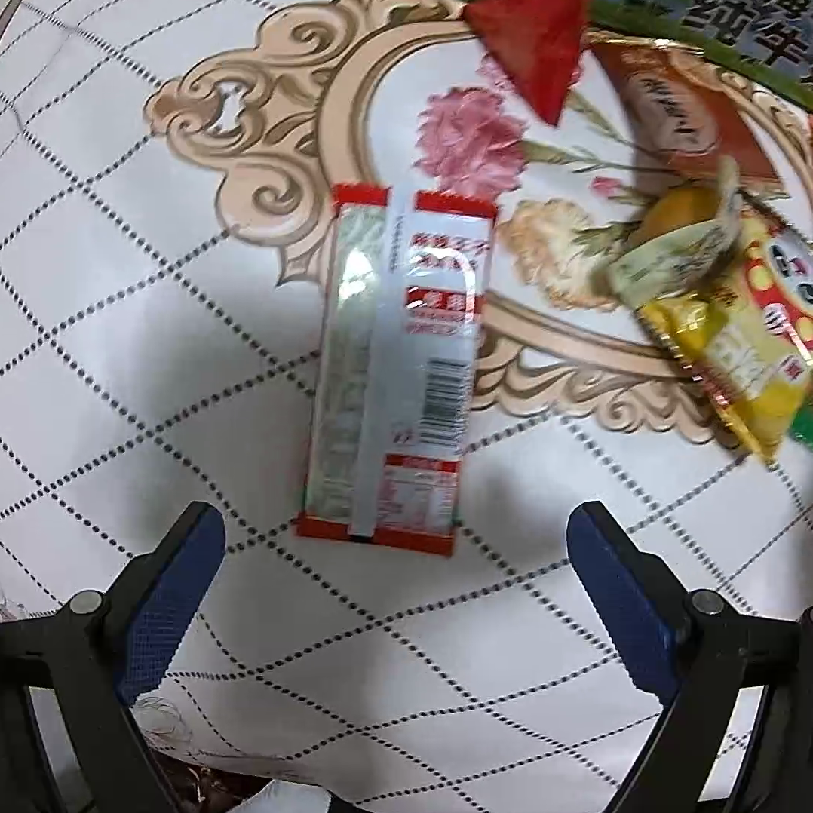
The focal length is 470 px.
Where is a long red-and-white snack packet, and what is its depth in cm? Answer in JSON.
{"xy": [399, 366], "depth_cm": 16.3}
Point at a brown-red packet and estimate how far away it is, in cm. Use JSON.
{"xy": [678, 105], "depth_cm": 14.2}
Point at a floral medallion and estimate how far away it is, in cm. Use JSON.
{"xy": [271, 98], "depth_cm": 15.5}
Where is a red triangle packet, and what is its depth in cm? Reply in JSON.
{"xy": [531, 41], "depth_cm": 14.3}
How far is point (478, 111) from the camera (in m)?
0.154
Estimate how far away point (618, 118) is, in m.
0.150
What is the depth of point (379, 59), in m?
0.154
